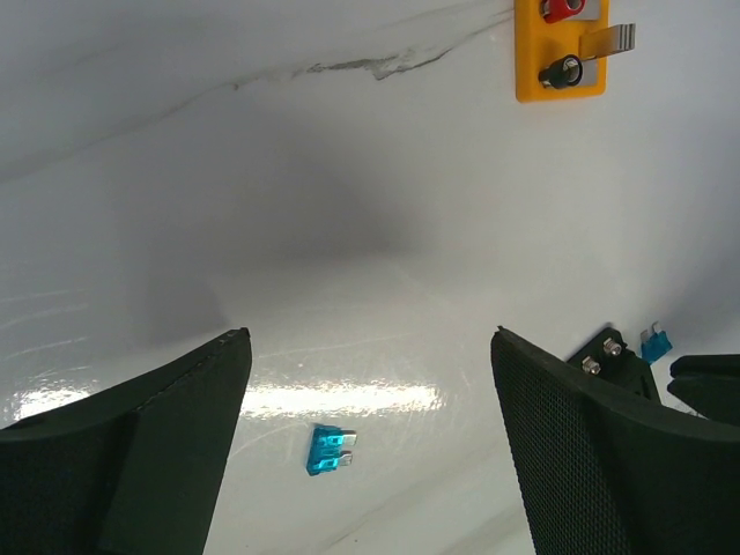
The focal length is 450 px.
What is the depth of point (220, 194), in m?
0.148
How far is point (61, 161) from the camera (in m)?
0.130
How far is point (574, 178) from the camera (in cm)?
20.3
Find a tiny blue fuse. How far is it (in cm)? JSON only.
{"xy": [327, 456], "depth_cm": 18.3}
